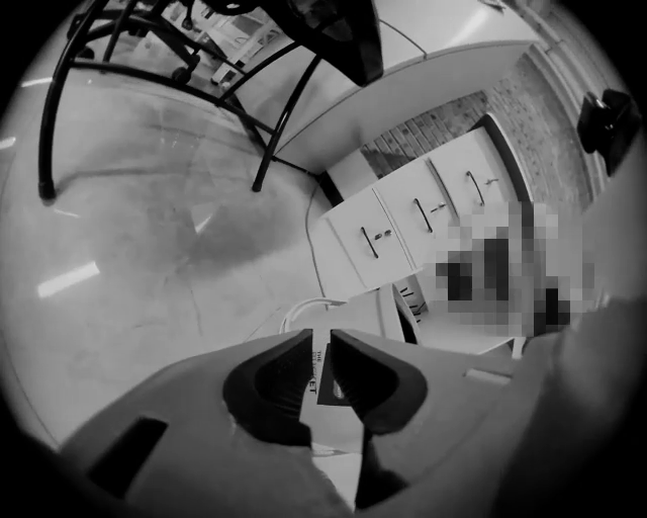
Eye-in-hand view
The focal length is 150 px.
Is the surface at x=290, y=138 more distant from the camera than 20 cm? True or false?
true
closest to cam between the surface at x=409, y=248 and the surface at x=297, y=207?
surface at x=409, y=248
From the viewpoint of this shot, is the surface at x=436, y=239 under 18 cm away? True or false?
false
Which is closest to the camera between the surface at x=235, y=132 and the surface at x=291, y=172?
surface at x=235, y=132
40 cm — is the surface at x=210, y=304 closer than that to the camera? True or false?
true
